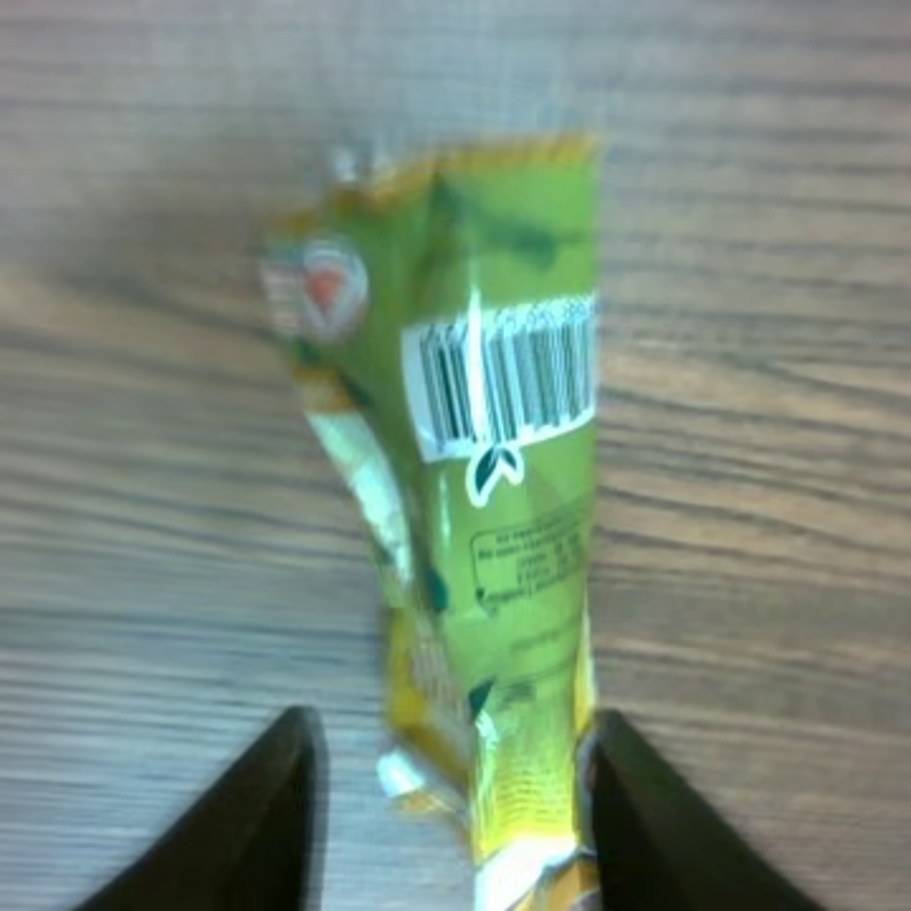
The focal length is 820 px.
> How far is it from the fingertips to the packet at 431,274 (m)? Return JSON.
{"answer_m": 0.058}
